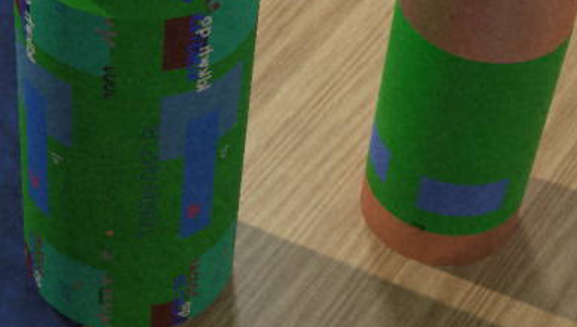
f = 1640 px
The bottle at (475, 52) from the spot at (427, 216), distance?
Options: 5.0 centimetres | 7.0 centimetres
7.0 centimetres

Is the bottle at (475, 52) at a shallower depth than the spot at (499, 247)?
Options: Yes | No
Yes

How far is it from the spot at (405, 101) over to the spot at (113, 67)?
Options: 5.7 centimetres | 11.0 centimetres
11.0 centimetres

